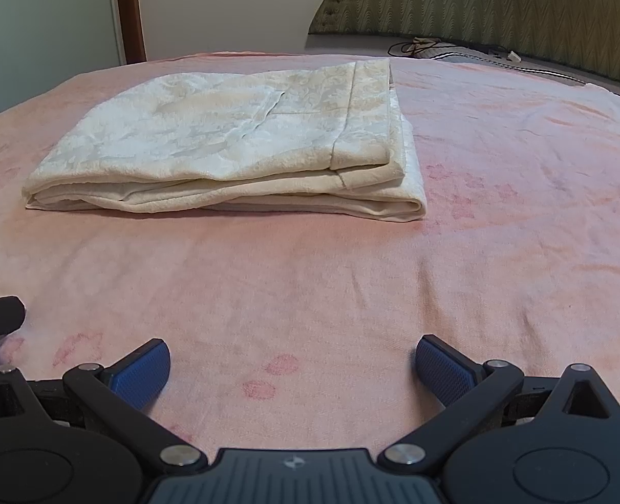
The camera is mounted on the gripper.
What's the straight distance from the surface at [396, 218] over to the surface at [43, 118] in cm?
56.9

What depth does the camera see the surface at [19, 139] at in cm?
39.1

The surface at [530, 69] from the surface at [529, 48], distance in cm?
27.3

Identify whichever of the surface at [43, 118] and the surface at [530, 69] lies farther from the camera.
surface at [530, 69]

